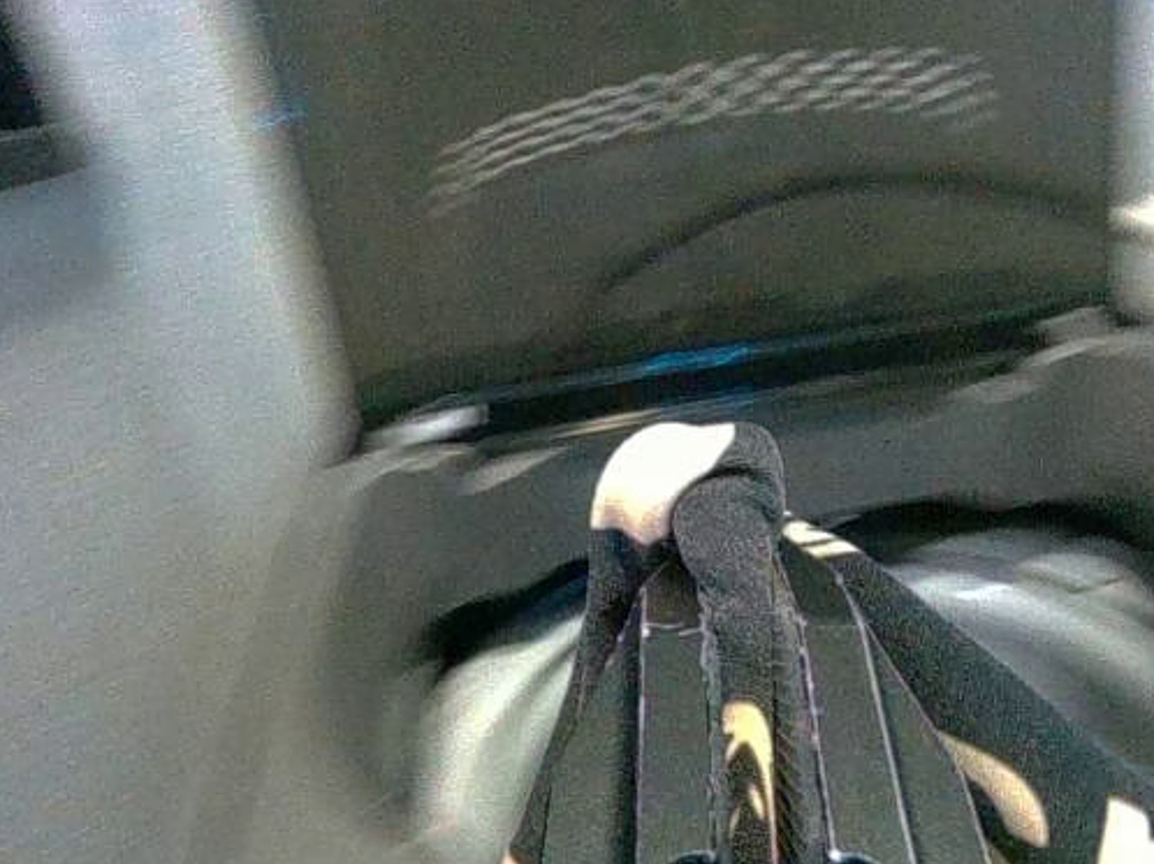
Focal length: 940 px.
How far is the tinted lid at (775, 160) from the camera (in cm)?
45.4
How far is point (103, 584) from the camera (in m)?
0.544
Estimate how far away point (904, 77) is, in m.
0.441
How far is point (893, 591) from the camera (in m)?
0.098
